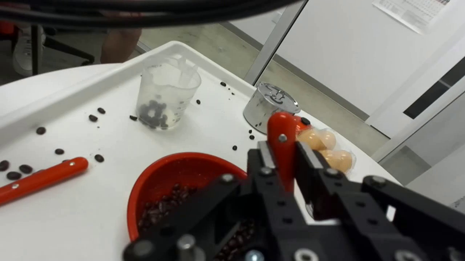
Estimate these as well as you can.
[INFO] the translucent measuring cup - width (centimeters): 7.0
[INFO] the translucent measuring cup actual length (centimeters): 11.9
